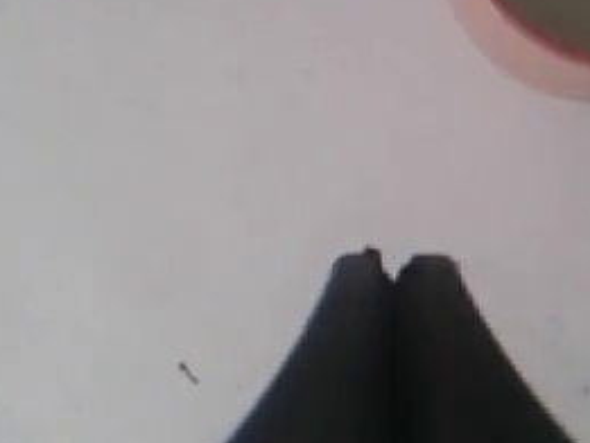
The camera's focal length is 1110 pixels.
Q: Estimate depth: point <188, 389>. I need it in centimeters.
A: 31.2 cm
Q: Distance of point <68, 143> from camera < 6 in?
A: no
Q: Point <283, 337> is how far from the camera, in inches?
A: 12.1 in
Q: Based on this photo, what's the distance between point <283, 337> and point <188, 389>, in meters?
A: 0.029 m
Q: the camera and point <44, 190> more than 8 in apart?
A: yes
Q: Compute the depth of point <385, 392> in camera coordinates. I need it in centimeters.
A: 9.5 cm
